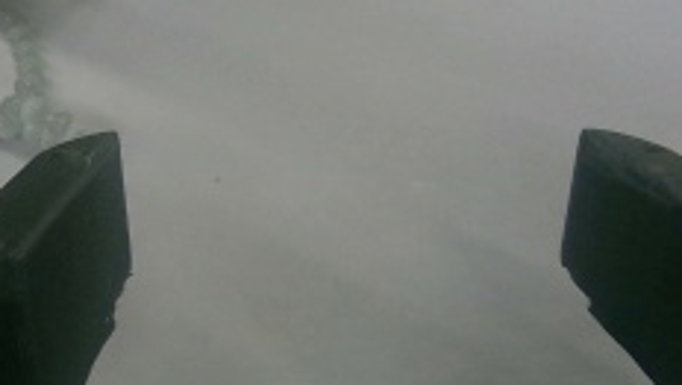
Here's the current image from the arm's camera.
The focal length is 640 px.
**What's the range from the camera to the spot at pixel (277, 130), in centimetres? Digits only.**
14

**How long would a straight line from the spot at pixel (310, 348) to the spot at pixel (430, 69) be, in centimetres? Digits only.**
7

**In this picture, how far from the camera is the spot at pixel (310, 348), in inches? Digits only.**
5

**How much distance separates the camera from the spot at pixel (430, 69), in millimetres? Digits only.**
145

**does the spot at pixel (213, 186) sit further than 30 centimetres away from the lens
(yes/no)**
no

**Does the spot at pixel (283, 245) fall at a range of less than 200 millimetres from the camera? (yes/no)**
yes

